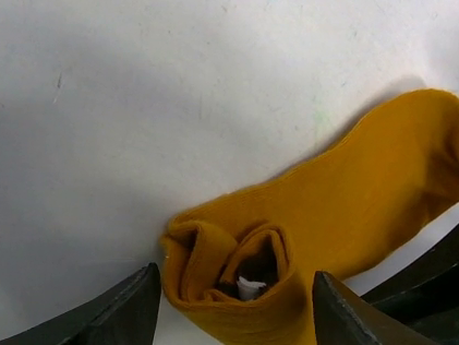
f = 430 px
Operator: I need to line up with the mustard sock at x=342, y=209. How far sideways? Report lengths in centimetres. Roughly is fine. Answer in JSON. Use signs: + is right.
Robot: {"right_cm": 5}
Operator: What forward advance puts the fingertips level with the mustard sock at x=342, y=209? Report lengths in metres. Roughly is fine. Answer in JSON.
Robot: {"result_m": 0.06}
